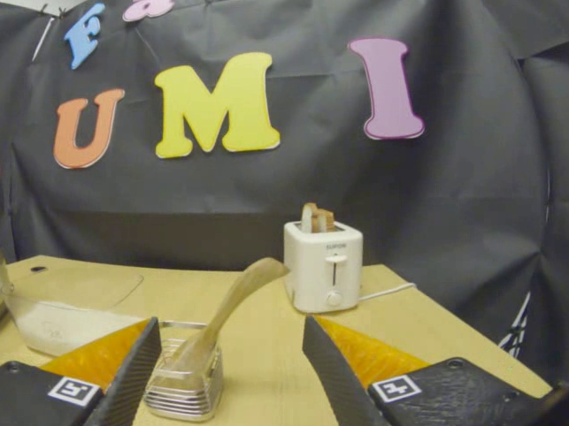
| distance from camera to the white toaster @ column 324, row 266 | 48.1 cm |
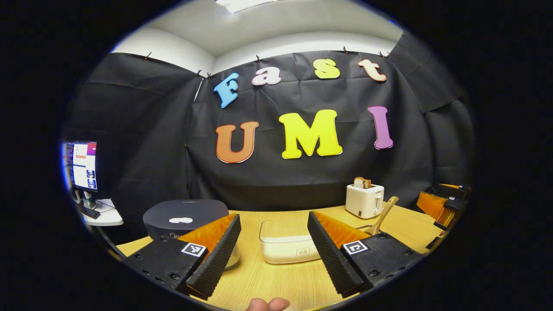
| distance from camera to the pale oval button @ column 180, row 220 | 18.0 cm |
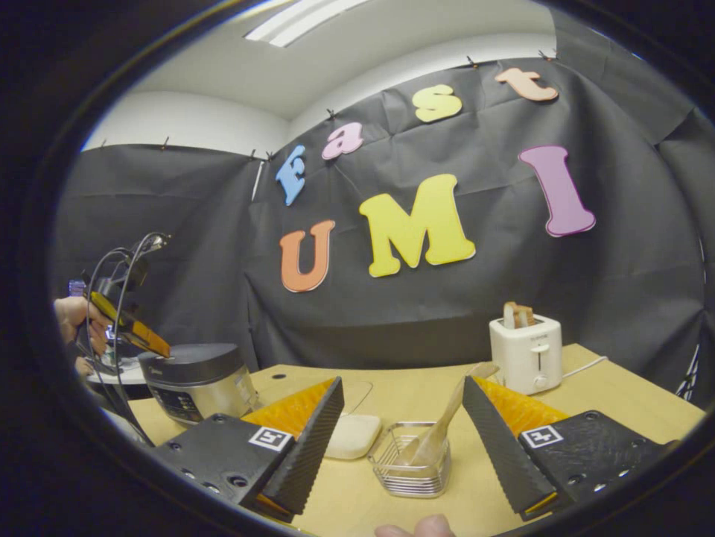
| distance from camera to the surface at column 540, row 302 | 50.2 cm |
